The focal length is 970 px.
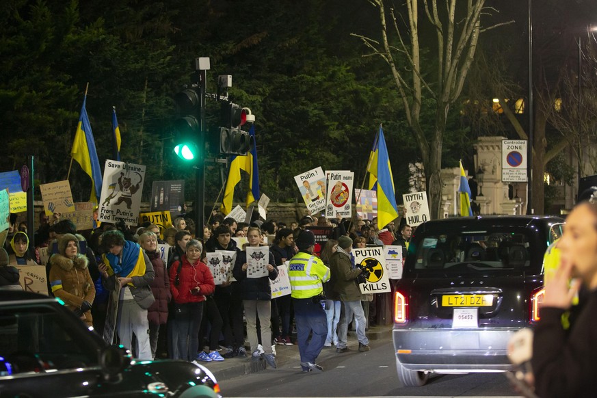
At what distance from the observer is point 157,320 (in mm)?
11445

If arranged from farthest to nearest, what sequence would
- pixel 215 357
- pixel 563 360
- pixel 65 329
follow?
pixel 215 357, pixel 65 329, pixel 563 360

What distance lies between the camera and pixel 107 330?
1107 centimetres

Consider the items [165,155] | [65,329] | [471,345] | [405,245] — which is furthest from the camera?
[165,155]

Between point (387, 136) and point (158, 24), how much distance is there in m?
11.7

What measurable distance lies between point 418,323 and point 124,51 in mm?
24293

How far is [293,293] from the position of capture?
488 inches

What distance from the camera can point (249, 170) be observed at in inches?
886

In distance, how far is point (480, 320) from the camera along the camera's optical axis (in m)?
9.44

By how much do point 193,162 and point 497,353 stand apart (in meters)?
5.42

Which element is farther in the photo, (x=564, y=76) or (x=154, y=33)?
(x=564, y=76)

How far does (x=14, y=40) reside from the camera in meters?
27.4

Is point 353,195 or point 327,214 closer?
point 327,214

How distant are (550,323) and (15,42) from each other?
26.2 m

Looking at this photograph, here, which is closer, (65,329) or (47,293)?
(65,329)

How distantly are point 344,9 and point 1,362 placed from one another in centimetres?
4785

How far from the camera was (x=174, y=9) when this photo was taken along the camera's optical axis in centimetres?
3828

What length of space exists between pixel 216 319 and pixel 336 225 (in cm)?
914

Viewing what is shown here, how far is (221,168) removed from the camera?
86.4 ft

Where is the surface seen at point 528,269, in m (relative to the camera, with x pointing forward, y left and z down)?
(9.53, -2.27, 0.70)

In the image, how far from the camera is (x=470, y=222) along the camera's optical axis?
9984 millimetres

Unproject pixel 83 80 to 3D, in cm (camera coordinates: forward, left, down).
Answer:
(3144, 700, -386)

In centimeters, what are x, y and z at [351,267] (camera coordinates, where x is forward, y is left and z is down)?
(1413, -77, 100)
